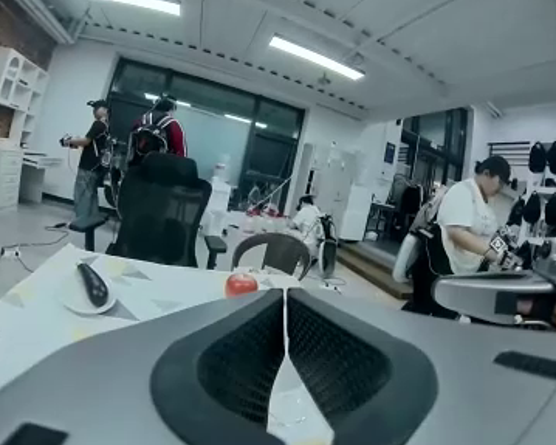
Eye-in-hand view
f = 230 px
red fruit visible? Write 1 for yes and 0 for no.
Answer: 1
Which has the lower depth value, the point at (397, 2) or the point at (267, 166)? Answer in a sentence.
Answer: The nearer to the camera, of the point at (397, 2) and the point at (267, 166), is the point at (397, 2).
